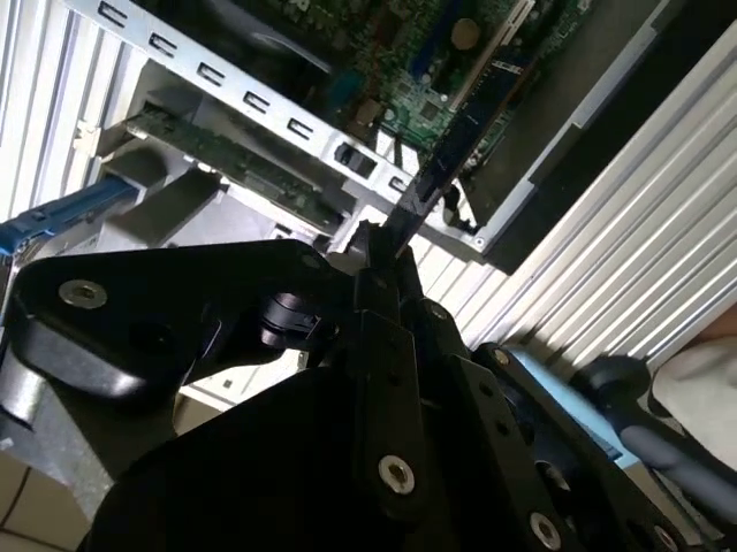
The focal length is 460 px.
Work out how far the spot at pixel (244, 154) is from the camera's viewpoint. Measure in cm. 35.1
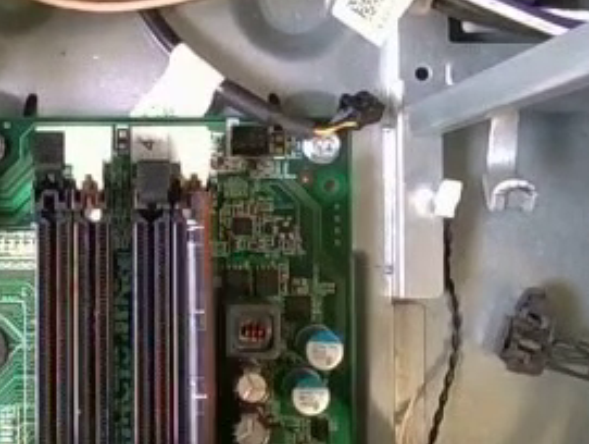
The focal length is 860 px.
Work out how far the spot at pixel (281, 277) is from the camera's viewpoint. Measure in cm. 18.8
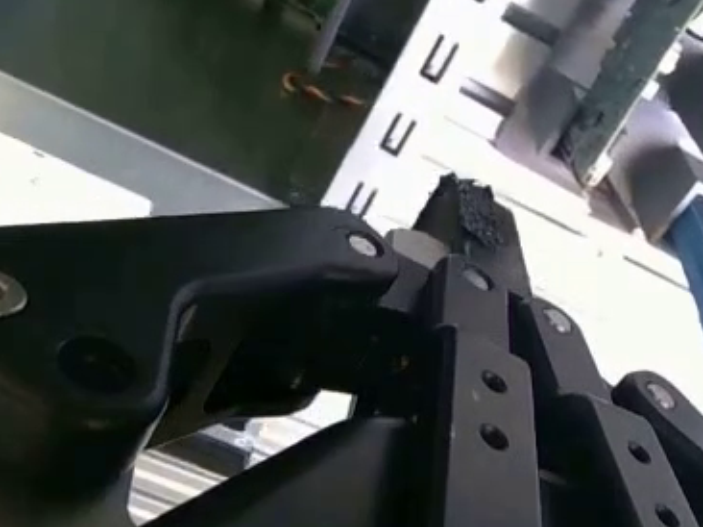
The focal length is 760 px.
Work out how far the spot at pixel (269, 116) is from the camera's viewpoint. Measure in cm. 26.4
